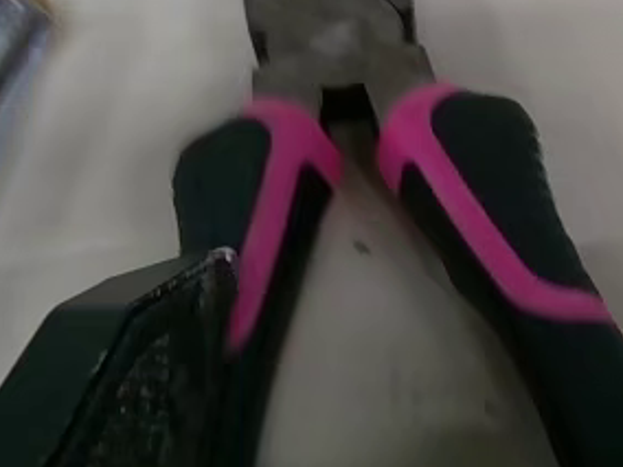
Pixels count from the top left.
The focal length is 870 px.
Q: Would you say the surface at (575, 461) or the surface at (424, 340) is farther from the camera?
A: The surface at (424, 340)
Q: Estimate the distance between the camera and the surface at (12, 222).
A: Around 5.1 inches
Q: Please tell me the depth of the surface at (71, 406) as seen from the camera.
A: Around 2.7 inches
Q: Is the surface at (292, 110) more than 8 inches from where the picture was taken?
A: No
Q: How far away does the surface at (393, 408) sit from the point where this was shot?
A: Around 4.4 inches
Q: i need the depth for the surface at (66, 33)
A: Around 5.8 inches
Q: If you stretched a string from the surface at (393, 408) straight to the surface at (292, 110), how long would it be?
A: Around 1.7 inches
